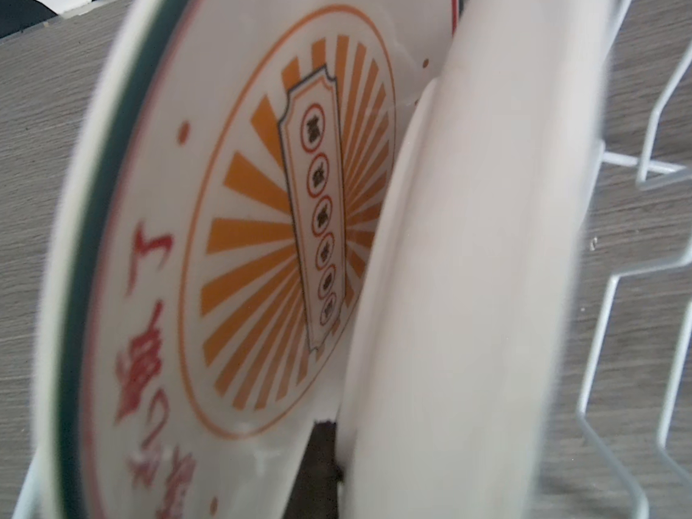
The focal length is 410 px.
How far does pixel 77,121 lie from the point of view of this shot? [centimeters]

I'd say 28.4 cm.

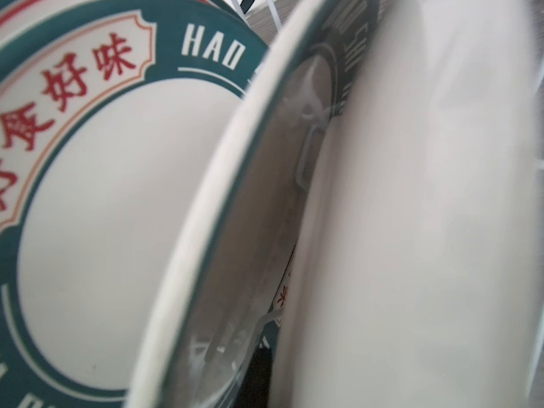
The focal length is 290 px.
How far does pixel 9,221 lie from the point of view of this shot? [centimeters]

I'd say 8.9 cm.

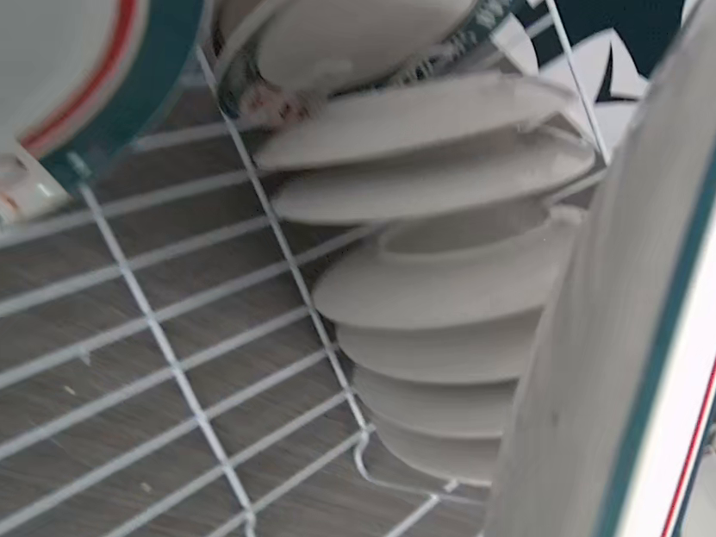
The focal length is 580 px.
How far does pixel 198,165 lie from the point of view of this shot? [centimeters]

I'd say 34.9 cm.

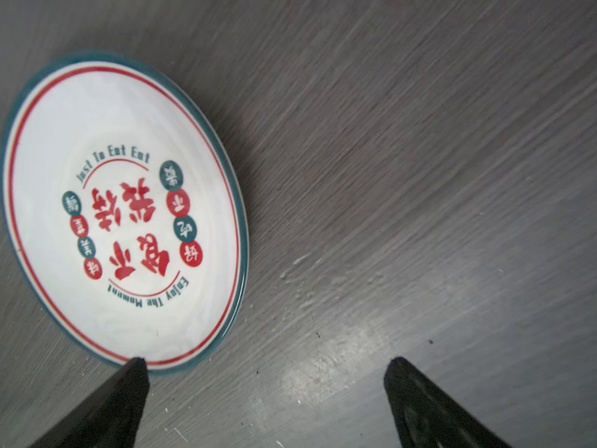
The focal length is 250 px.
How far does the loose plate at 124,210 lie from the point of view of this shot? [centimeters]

I'd say 16.3 cm.

